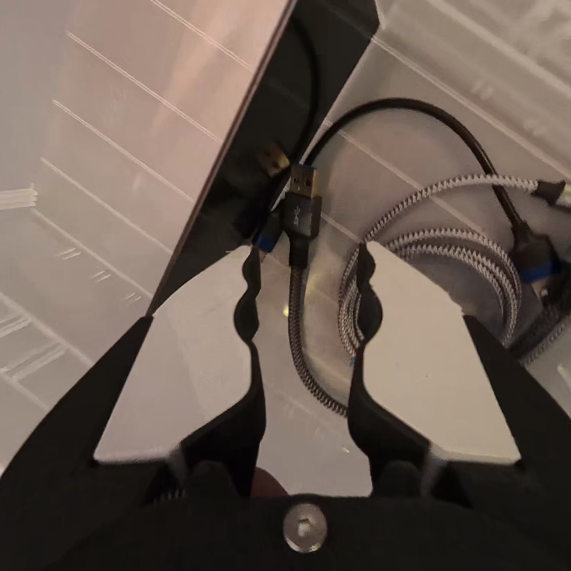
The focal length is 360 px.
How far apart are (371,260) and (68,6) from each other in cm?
19.0

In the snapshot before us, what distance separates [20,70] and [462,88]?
22.0 cm

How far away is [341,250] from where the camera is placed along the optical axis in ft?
0.56

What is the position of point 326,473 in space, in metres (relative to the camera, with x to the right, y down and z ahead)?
(0.027, 0.118, 0.228)

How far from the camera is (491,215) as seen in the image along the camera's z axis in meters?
0.14

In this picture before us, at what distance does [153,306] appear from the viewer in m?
0.12

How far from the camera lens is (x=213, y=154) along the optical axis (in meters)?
0.18

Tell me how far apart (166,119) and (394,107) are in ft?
0.36

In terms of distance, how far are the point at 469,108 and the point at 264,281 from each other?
12.1 centimetres

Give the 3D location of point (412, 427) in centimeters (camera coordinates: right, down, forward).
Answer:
(2.4, 2.6, 6.5)

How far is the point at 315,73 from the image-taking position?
111 mm

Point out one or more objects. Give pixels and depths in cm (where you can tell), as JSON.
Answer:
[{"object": "thin black cable", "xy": [412, 104]}, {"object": "dark divider", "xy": [297, 81], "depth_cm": 10.3}, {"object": "braided cable", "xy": [440, 237]}, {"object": "grey USB plug", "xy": [299, 206], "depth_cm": 15.9}, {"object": "clear plastic bin", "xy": [528, 34]}]

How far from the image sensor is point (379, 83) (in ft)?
0.46

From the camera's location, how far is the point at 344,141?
0.15 m

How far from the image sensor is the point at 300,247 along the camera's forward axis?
0.17 metres
